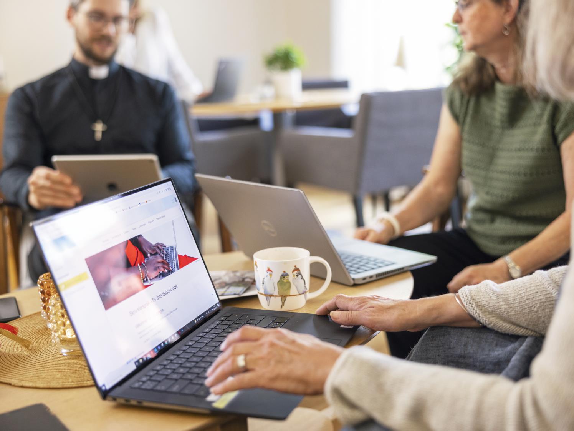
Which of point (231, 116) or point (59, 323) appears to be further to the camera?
point (231, 116)

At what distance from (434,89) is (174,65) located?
2.13 m

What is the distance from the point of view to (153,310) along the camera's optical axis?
2.89 ft

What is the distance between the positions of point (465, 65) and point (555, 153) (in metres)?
0.38

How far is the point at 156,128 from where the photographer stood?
2.31m

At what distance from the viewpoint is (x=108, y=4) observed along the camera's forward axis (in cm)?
220

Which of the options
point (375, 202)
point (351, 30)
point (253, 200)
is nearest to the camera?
point (253, 200)

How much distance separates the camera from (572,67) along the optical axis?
2.11 ft

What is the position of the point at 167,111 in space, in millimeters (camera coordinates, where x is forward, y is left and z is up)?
(2329, 447, 389)

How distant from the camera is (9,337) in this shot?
96cm

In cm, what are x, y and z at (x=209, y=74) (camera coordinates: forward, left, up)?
(574, 72, 130)

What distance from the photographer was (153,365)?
2.74ft

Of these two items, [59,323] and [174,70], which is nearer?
[59,323]

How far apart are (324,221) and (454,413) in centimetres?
351

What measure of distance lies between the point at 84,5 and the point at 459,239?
1.53 meters

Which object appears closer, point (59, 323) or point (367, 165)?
point (59, 323)

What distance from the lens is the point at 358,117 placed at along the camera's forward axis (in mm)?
3136

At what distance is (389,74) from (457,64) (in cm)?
371

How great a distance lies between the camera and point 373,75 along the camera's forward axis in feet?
18.3

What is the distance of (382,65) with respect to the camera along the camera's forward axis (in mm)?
5467

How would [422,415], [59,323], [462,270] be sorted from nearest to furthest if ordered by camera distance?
[422,415] < [59,323] < [462,270]

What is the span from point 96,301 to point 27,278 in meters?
2.32

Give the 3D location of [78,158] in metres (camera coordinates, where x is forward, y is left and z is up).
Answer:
(1.68, 0.56, 0.15)
